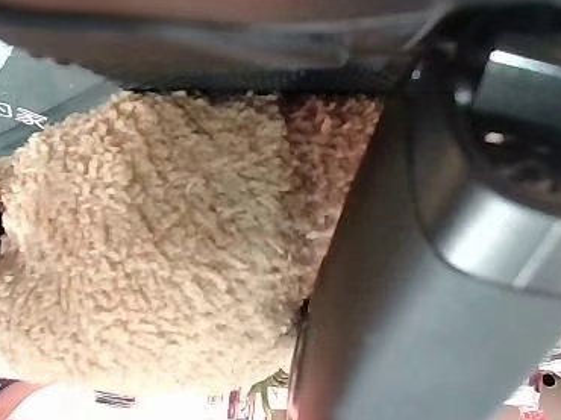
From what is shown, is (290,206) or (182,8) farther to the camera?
(290,206)

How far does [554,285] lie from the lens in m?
0.061

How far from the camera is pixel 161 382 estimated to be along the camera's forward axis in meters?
0.108

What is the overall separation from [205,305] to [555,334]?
0.214ft

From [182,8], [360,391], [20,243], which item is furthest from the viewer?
[20,243]

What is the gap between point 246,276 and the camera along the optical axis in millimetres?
98

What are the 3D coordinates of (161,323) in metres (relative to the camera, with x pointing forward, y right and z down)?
(0.104, -0.027, 0.026)

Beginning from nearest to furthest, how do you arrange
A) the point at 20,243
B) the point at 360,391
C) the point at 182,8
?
the point at 182,8 → the point at 360,391 → the point at 20,243

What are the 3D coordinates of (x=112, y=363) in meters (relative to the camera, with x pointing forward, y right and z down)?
(0.112, -0.041, 0.038)

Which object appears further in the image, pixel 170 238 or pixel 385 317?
pixel 170 238

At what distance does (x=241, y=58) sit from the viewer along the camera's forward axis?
2.67 inches

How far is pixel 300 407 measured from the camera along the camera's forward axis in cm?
9.5

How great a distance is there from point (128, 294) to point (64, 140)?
0.038m

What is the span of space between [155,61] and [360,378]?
0.206ft

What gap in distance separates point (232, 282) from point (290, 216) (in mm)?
19

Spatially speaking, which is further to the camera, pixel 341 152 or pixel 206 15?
pixel 341 152

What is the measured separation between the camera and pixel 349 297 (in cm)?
7.5

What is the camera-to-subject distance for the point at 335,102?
95 millimetres

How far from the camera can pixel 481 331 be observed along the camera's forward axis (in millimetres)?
66

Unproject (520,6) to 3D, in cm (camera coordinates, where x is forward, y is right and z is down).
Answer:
(5.4, 2.8, -2.4)

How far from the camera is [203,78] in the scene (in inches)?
3.14

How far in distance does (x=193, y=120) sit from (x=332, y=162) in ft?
0.099
